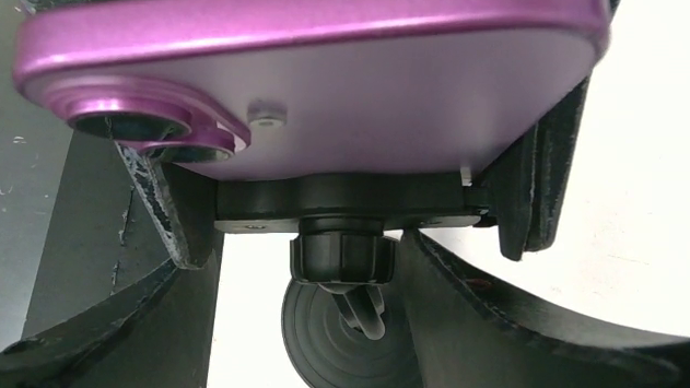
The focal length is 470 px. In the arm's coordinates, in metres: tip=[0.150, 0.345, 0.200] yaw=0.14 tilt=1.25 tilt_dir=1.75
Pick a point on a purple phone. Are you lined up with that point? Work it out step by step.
Purple phone: at (386, 70)
Spot straight below the gripper: (307, 240)
Gap right in the picture ≈ 0.024 m
Gap up in the picture ≈ -0.002 m
Picture right, in the arm's axes = (cos(yaw), sin(yaw)) = (cos(0.14), sin(0.14)) = (0.990, 0.140)
Picture up, in the arm's axes = (-sin(yaw), cos(yaw)) = (-0.140, 0.990)
Move = gap right × picture right + gap up × picture up = 0.024 × (0.990, 0.140) + (-0.002) × (-0.140, 0.990) = (0.024, 0.001) m
New position = tip + move = (0.150, 0.345) + (0.024, 0.001) = (0.174, 0.346) m
Length of the move = √(0.024² + 0.001²) = 0.024 m
Lined up (within 0.02 m)? 0.024 ≥ 0.02, so no
